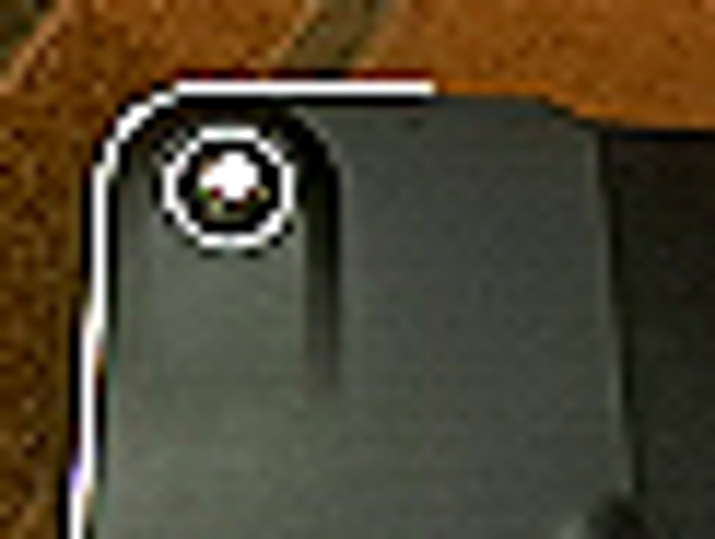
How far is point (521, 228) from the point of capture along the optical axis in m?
0.47

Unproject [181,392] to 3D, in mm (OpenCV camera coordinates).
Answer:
(-70, 49, 427)

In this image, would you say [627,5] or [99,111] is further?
[627,5]

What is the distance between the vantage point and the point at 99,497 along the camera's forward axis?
16.27 inches

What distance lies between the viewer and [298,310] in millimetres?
443

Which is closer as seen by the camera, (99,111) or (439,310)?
(439,310)

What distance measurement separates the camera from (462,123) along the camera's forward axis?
18.90 inches

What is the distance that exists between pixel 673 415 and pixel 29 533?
0.42 m

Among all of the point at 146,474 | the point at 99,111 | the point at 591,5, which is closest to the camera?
the point at 146,474

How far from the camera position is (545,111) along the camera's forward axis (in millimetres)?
489

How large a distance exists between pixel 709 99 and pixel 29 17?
540 mm

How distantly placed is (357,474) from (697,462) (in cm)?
16.2

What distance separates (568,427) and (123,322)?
189 millimetres

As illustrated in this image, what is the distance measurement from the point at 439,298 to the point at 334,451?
0.08 meters

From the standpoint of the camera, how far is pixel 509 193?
473 mm

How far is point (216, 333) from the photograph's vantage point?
43.5cm

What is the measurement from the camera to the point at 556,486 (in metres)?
0.44

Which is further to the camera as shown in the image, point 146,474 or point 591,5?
point 591,5

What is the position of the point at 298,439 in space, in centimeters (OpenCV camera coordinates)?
(-2.3, 6.8, 42.9)

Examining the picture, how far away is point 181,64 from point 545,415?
440 mm

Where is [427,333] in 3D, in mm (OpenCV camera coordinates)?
(30, 27, 449)

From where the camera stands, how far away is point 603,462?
44.2 centimetres

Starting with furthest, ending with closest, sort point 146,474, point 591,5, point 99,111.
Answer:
point 591,5
point 99,111
point 146,474
